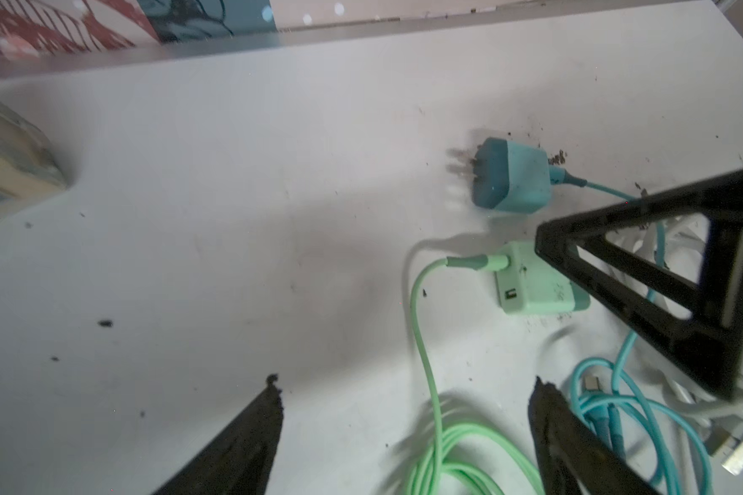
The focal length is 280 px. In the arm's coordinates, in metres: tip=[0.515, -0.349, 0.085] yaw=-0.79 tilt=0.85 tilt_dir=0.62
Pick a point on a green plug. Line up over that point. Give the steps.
Green plug: pixel (539, 287)
Where the gripper would land: (378, 382)
Gap right in the picture ≈ 0.087 m
Gap up in the picture ≈ 0.046 m
Picture right, in the arm's axes = (cos(yaw), sin(yaw)) = (cos(-0.79), sin(-0.79)) = (0.704, -0.710)
Picture up, in the arm's axes = (-sin(yaw), cos(yaw)) = (0.710, 0.704)
Move = gap right · picture right + gap up · picture up = 0.087 · (0.704, -0.710) + 0.046 · (0.710, 0.704) = (0.094, -0.029) m
New position = tip + move = (0.515, -0.349) + (0.094, -0.029) = (0.609, -0.378) m
Length of the move = √(0.094² + (-0.029)²) = 0.098 m
Lined up before moving (within 0.02 m)? 0.098 ≥ 0.02, so no
